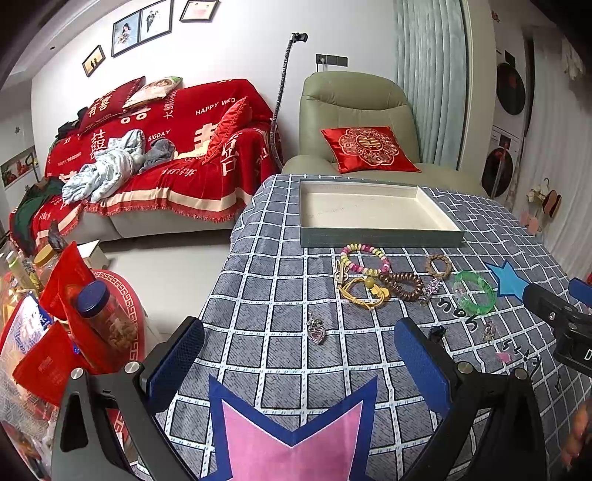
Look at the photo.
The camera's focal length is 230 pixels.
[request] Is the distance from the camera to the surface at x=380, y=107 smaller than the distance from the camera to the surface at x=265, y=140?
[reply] No
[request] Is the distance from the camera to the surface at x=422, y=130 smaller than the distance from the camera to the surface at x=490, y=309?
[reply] No
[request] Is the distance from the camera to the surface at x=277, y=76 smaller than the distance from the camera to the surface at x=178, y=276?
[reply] No
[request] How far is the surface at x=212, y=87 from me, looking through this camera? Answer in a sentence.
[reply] From where the picture was taken, the surface at x=212, y=87 is about 1217 mm away.
